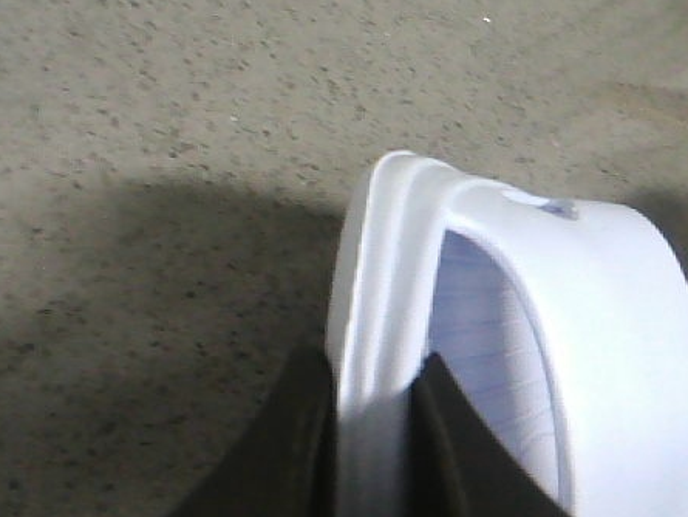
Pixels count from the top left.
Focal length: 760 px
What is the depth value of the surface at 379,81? around 12.6 inches
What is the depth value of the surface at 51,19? around 9.0 inches
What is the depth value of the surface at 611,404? around 5.7 inches
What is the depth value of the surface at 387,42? around 13.1 inches
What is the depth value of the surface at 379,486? around 3.9 inches
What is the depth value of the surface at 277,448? around 3.4 inches
